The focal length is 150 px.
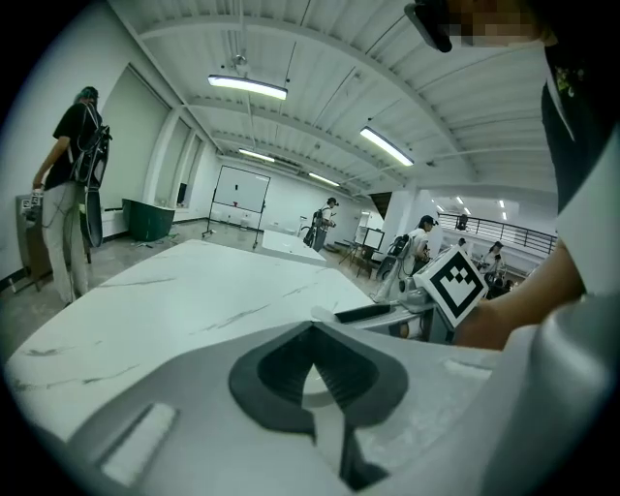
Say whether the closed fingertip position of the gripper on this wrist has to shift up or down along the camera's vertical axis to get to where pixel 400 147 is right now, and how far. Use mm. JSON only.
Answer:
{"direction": "up", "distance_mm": 2072}

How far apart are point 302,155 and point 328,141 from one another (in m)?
1.672

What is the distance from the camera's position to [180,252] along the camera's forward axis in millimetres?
391

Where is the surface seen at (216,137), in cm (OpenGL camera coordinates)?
(-288.2, 339.4, -333.3)

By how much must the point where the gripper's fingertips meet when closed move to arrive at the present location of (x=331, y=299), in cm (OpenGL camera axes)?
(5.6, -10.7, -32.5)

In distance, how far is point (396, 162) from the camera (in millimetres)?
2881

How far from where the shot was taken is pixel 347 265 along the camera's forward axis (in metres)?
4.209

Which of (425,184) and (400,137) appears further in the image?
(425,184)

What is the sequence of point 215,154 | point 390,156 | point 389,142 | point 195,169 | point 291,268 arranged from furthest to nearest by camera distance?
1. point 215,154
2. point 195,169
3. point 390,156
4. point 389,142
5. point 291,268

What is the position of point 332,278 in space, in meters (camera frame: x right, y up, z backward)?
(0.093, -0.131, -0.621)

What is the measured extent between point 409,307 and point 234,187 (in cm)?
387.0

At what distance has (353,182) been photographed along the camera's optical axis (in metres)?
4.534

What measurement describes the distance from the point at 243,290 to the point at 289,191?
16.713 feet

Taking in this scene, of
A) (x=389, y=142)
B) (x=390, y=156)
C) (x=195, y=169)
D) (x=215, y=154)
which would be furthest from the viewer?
(x=215, y=154)

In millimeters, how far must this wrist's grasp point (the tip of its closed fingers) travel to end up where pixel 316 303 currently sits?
299

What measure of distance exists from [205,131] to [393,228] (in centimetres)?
607.9

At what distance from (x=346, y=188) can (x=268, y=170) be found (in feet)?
9.193

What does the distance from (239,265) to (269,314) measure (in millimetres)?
246

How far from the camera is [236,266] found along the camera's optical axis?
451mm

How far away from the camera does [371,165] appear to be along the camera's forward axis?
3128 millimetres

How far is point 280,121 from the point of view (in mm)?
2385

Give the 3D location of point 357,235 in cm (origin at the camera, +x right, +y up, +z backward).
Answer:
(126.2, 33.6, -383.0)

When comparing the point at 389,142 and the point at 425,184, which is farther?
the point at 425,184

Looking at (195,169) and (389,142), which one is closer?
(389,142)

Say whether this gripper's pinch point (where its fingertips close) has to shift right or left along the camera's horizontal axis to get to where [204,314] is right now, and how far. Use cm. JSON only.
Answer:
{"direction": "left", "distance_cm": 20.3}

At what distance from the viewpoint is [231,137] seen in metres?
3.459

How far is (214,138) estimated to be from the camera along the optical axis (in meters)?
3.338
